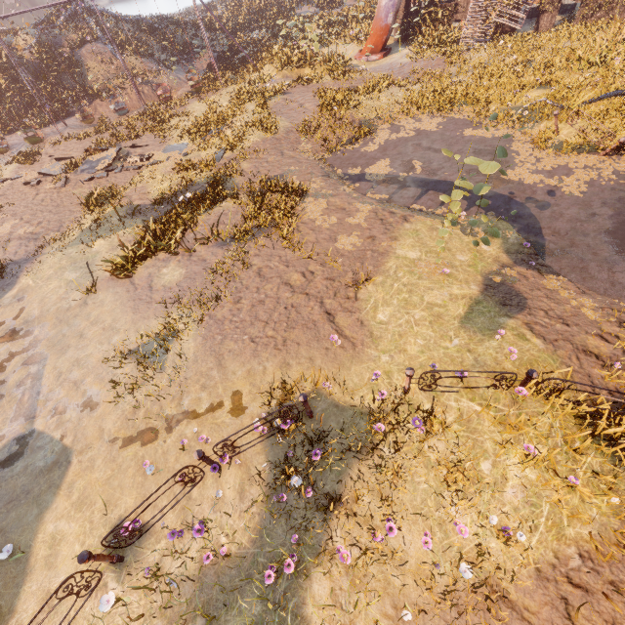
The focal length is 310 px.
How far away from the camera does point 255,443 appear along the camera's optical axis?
19.8 feet

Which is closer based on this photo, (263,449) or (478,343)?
(263,449)

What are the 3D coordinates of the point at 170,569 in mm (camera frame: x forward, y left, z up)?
(5129, 2332, -4223)

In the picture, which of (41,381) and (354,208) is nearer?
(41,381)

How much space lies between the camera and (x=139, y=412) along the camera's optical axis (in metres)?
7.04

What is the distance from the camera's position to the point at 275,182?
12.7 meters

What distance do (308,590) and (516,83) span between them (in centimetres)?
2137

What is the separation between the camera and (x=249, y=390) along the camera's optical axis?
273 inches

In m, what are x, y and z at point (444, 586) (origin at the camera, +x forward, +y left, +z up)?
(4.32, -1.83, -3.79)

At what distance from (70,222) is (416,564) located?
16535 mm

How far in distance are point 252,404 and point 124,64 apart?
27.1 meters

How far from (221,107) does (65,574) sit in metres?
23.9

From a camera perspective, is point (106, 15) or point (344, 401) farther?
point (106, 15)

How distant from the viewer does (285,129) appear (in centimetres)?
1614

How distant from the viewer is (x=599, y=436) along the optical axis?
204 inches

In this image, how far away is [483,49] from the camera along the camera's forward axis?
18.9 m

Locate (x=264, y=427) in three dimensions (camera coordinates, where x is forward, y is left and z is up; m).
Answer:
(6.04, 0.93, -2.22)

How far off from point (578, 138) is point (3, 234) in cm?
2311

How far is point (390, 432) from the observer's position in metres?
5.66

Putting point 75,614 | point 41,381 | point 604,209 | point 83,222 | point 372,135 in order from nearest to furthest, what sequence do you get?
1. point 75,614
2. point 41,381
3. point 604,209
4. point 83,222
5. point 372,135

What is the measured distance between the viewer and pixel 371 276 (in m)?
8.53

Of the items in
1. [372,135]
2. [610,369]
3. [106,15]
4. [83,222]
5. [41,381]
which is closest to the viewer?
[610,369]

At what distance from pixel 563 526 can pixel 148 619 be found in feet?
20.3
